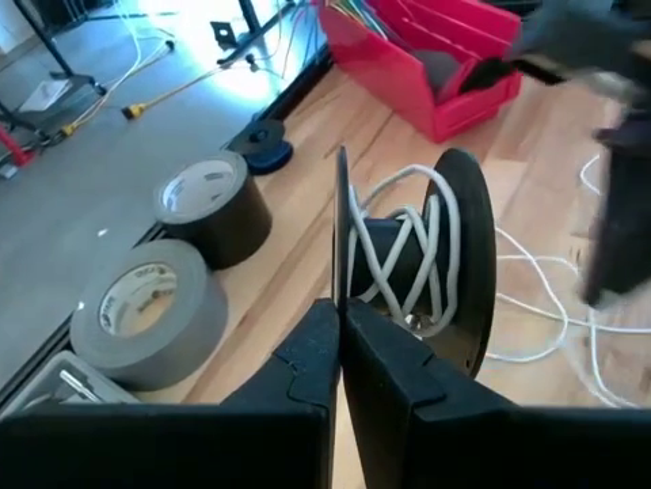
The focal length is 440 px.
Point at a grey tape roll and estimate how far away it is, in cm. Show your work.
Position in the image: (147, 359)
Edges: (93, 366), (209, 274)
Apparent size = sqrt((209 - 93)^2 + (366 - 274)^2) = 148 px
Real size ≈ 12.2 cm
Depth = focal length * real size / apparent size = 440 * 12.2 / 148 = 36.3 cm
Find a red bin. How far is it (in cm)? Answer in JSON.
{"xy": [464, 27], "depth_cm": 52.2}
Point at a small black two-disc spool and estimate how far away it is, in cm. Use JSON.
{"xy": [457, 344], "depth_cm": 12.2}
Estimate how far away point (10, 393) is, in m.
0.407
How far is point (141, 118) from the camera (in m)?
2.707
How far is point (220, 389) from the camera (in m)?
0.370
